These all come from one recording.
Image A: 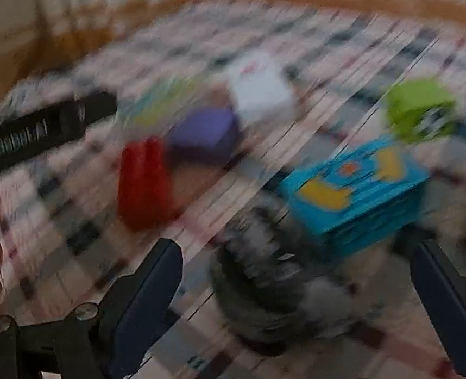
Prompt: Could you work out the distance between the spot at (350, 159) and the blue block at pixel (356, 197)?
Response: 2.6 cm

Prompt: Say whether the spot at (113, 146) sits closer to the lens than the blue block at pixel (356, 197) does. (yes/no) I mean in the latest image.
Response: no

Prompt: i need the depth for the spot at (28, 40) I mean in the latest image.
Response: 93.4 cm

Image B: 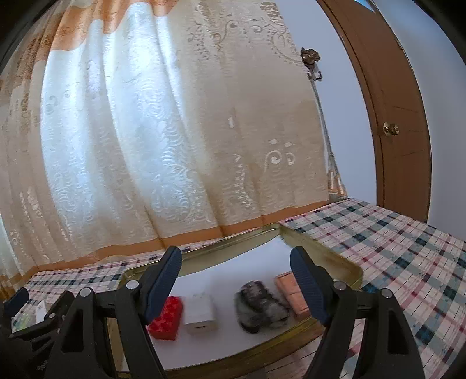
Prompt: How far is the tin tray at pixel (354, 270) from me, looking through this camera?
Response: 15.7 cm

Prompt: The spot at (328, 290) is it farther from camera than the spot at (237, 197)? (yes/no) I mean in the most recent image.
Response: no

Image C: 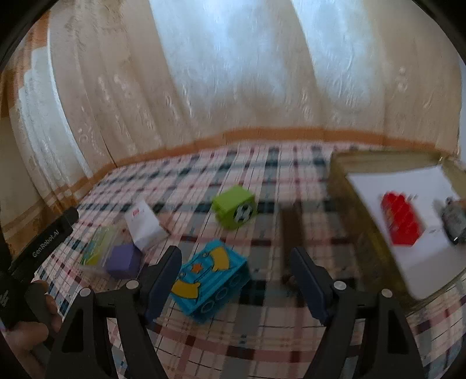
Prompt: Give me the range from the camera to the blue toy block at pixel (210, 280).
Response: 12.4 cm

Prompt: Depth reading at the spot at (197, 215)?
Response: 23.2 cm

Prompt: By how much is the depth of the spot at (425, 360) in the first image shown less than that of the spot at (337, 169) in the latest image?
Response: 6.3 cm

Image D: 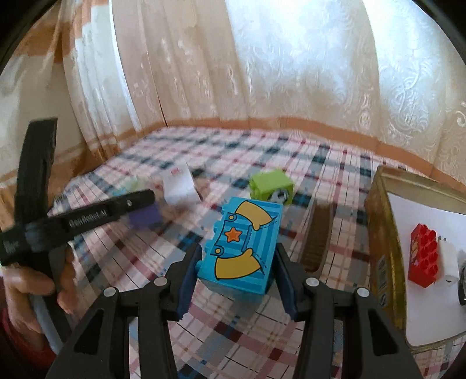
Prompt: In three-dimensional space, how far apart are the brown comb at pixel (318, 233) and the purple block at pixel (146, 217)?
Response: 18.2 cm

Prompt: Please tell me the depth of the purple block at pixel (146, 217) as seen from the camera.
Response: 18.6 cm

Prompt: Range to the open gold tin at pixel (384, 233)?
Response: 11.3 cm

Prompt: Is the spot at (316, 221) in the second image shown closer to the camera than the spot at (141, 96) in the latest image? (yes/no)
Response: yes

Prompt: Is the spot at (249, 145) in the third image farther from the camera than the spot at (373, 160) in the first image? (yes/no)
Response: yes

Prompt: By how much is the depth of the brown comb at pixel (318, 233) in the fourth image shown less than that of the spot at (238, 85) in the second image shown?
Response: 17.4 cm

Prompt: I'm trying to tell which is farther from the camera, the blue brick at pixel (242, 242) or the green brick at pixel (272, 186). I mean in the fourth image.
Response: the green brick

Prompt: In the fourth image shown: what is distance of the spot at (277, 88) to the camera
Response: 30.7 cm

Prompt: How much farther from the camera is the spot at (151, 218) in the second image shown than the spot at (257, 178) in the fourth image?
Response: 18.8 cm

